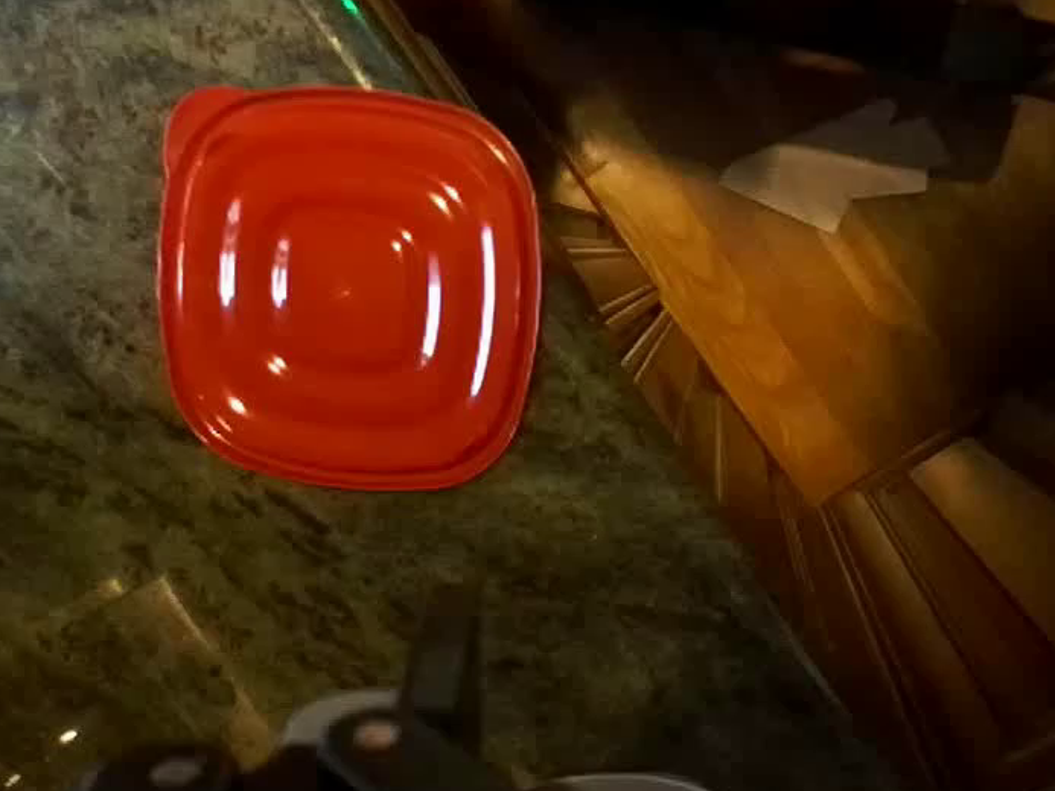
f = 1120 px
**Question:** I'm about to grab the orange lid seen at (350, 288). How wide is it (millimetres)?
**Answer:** 162 millimetres.

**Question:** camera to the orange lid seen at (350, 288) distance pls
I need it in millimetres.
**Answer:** 467 millimetres.

